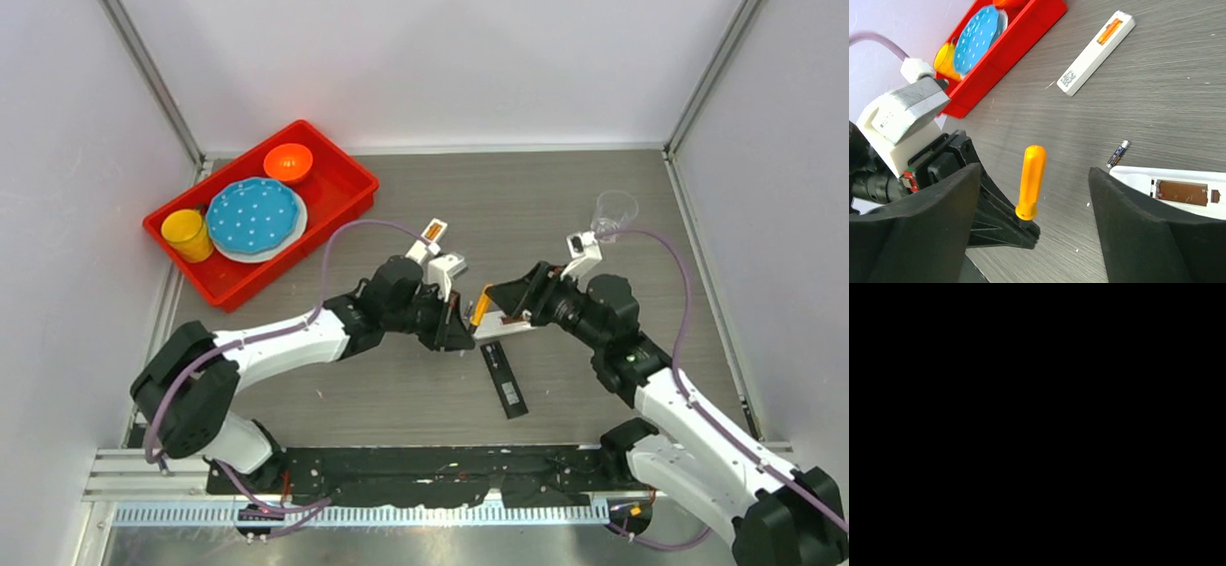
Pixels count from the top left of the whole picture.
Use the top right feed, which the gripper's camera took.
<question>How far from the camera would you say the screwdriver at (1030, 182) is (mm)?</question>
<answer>approximately 177 mm</answer>
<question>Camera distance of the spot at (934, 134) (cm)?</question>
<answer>approximately 20.6 cm</answer>
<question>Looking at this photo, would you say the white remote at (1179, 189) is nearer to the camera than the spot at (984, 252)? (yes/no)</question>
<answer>yes</answer>
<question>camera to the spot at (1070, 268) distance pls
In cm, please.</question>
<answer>approximately 30.6 cm</answer>
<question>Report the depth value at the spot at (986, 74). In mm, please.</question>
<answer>approximately 542 mm</answer>
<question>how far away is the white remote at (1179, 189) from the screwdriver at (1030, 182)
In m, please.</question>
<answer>approximately 0.163 m</answer>
